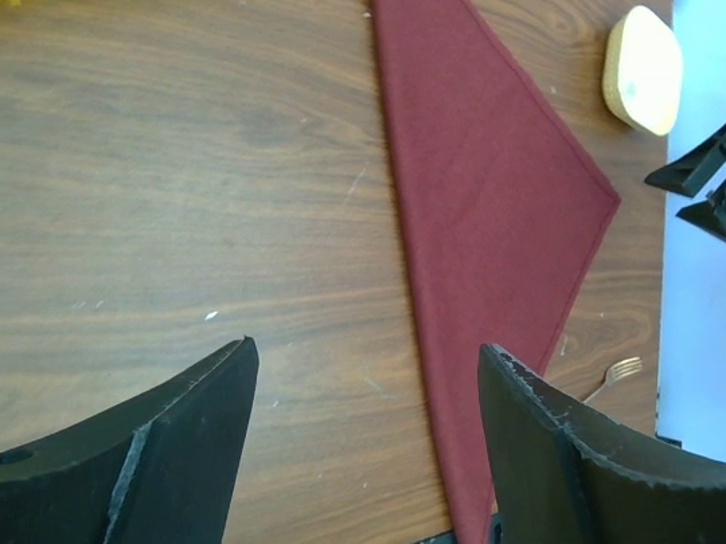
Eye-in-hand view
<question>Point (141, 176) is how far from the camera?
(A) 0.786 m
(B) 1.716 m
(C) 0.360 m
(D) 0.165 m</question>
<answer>C</answer>
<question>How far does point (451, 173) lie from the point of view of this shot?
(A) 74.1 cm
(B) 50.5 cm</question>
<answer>B</answer>
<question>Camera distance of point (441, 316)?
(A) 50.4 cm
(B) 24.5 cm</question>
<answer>A</answer>
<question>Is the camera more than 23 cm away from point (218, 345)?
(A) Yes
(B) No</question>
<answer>A</answer>
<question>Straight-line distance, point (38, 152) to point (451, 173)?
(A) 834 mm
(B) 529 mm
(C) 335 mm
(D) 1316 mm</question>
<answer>C</answer>
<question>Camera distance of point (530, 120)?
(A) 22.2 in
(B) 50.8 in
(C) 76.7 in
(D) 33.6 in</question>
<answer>A</answer>
